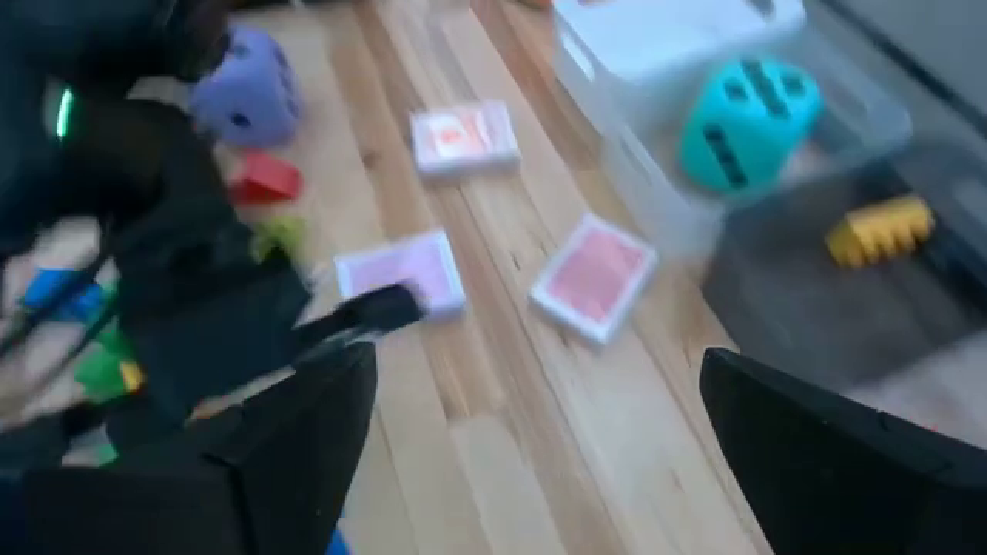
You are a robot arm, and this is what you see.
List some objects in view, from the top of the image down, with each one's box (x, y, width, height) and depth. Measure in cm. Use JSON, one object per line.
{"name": "white plastic container", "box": [554, 0, 251, 134], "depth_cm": 51.8}
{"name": "clear plastic bin", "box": [603, 28, 308, 231], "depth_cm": 40.3}
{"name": "blue toy block", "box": [680, 59, 144, 134], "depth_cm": 37.0}
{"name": "yellow toy block", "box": [825, 196, 110, 72], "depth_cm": 37.5}
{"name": "red playing card deck", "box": [531, 214, 126, 131], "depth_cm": 38.5}
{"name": "blue toy block", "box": [20, 270, 85, 52], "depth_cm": 38.8}

